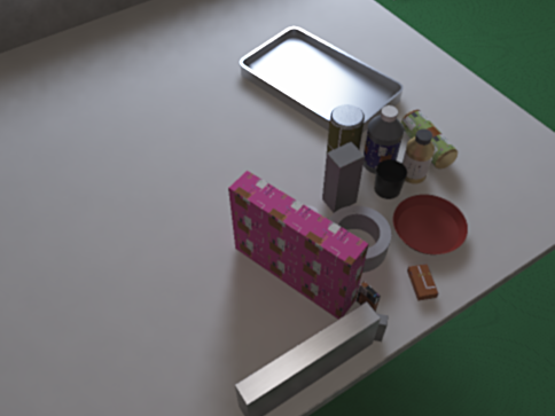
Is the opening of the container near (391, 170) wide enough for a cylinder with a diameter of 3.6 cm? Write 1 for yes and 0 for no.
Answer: 1
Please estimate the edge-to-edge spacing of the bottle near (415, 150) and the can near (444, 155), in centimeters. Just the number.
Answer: 1.2
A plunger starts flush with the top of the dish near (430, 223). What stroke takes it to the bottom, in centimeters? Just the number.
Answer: 1.8
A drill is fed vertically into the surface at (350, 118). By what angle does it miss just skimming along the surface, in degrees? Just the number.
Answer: 89
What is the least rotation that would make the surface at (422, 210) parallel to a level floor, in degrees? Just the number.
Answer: 3
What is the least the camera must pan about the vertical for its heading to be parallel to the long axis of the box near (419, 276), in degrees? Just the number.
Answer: 9
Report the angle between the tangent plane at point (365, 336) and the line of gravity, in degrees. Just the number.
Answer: 0
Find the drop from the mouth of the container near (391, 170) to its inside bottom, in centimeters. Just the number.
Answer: 4.6
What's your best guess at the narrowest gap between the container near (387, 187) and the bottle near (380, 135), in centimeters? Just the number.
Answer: 0.8
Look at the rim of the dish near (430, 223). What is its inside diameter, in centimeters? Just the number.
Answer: 13.3
